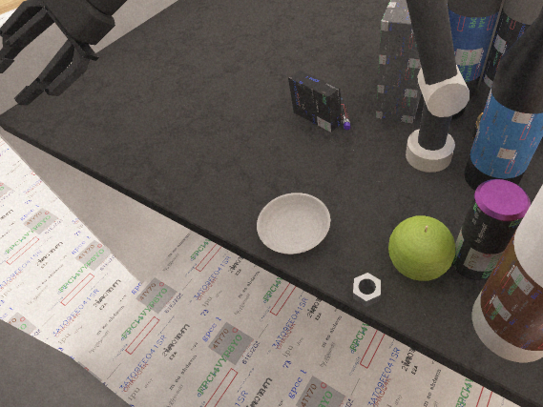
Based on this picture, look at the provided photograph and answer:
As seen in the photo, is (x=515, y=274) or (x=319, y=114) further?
(x=319, y=114)

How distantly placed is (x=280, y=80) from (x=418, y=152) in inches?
13.06

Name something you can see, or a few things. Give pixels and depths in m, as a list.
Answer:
- can (489,227): 0.374 m
- bowl (293,223): 0.552 m
- box (316,100): 0.629 m

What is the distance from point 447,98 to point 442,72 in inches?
1.37

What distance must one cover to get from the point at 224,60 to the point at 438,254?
0.612 m

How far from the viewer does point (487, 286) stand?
38.4cm

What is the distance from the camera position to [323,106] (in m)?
0.624

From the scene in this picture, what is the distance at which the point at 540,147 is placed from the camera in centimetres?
56.4

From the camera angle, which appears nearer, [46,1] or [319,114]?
[46,1]

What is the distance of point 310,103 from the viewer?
25.41 inches

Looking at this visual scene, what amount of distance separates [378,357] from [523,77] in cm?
87.9

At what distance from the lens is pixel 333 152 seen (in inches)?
24.69

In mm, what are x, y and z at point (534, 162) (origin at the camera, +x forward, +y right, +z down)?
(549, 393, -61)

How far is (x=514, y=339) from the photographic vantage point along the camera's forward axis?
0.362 metres

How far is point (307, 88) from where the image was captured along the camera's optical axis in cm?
62.4

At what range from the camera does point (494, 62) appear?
0.576 meters

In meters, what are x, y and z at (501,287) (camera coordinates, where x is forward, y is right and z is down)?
(0.343, 0.212, 0.078)
